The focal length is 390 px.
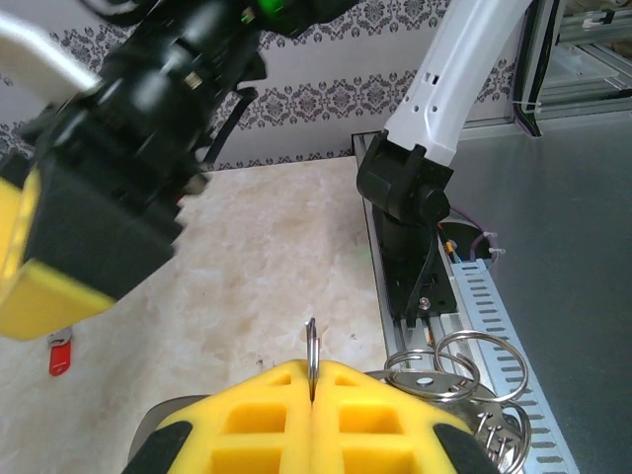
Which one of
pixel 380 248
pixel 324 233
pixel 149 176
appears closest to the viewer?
pixel 149 176

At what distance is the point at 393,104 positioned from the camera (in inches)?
26.51

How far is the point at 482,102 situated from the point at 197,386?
63.1cm

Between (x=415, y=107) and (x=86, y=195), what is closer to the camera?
(x=86, y=195)

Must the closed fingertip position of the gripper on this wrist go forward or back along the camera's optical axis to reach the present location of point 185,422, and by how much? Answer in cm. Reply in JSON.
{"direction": "back", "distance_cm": 2.9}

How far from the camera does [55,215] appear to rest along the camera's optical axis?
0.433ft

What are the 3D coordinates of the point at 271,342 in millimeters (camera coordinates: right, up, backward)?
(-41, -109, -415)

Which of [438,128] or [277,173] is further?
[277,173]

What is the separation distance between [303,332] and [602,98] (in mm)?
708

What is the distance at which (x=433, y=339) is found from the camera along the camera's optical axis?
1.285 feet

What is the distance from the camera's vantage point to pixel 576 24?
951 mm

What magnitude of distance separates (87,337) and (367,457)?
0.481m

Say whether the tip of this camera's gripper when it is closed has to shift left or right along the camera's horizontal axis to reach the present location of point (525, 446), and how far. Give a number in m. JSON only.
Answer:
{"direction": "right", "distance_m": 0.164}

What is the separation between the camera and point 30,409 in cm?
39.3

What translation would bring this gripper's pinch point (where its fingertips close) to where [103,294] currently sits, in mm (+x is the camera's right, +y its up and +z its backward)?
(-80, 13, -54)

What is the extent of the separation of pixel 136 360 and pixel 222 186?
1.063 feet

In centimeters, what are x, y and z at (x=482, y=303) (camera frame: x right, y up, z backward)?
(18.5, -6.8, -41.3)

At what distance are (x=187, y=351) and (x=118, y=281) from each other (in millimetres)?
294

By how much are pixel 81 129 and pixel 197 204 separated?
0.488 metres

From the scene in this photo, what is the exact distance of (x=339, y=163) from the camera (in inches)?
25.74

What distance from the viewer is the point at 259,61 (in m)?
0.233

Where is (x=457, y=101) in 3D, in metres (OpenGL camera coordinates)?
(0.135, 0.126, -0.350)

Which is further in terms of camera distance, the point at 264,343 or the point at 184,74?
the point at 264,343

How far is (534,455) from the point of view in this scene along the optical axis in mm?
302

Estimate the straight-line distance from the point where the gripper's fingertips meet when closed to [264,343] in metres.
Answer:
0.333

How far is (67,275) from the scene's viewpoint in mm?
137

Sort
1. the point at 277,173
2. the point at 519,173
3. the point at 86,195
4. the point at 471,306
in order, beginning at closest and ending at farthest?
1. the point at 86,195
2. the point at 471,306
3. the point at 519,173
4. the point at 277,173
